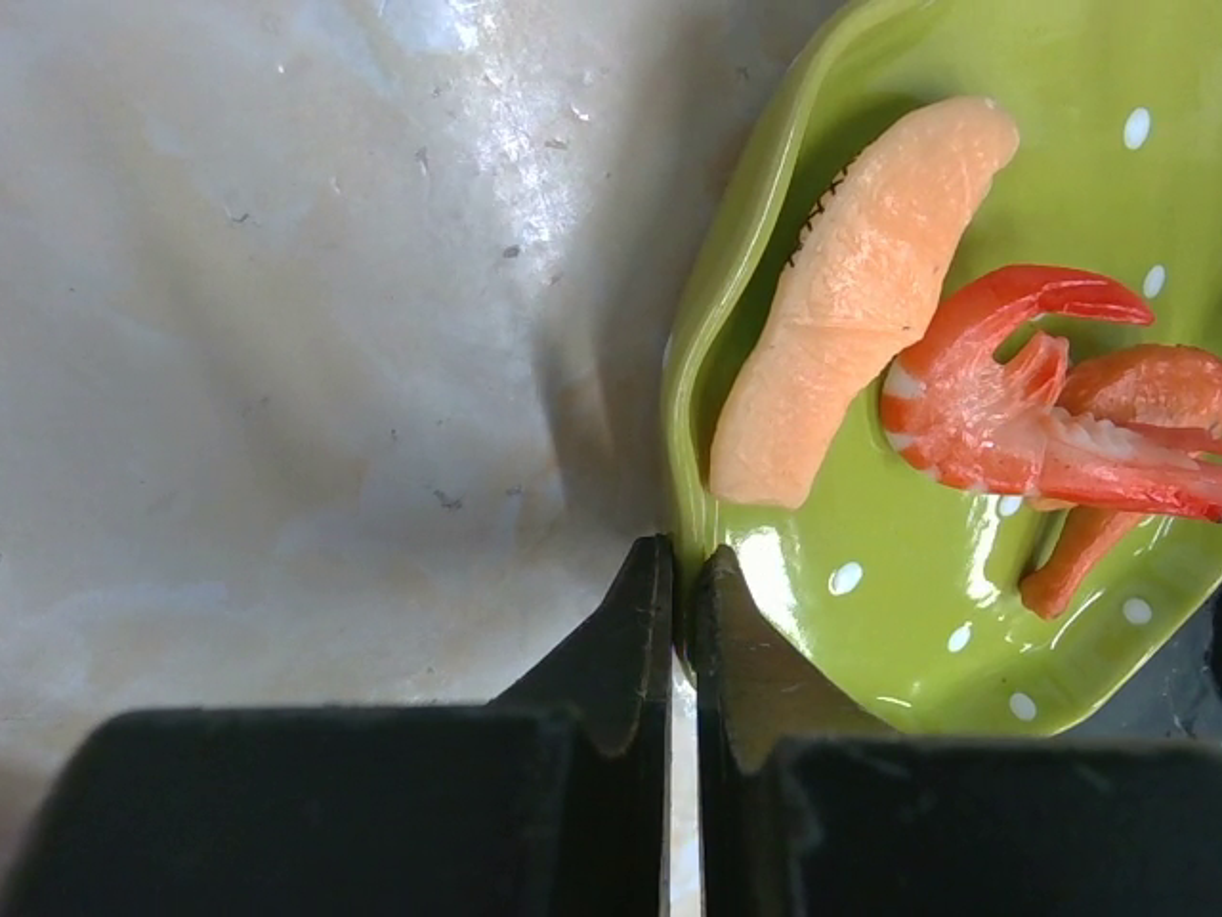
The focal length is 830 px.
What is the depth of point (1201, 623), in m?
0.321
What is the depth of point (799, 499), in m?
0.144
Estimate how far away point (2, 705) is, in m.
0.107
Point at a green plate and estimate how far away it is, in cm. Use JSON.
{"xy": [1188, 182], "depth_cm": 18.7}
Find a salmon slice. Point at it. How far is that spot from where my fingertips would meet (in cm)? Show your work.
Where the fingertips would meet: at (681, 566), depth ≈ 14.9 cm
Salmon slice: at (862, 277), depth ≈ 13.0 cm
Forward = object depth − fingertip depth = 13.0 − 14.9 = -1.9 cm
Right of the fingertips ≈ 2.9 cm
Down from the fingertips ≈ -4.8 cm
Total distance = √(forward² + right² + down²) = √((-1.9)² + 2.9² + (-4.8)²) = 5.9 cm
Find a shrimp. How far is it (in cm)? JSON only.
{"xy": [980, 430], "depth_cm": 15.2}
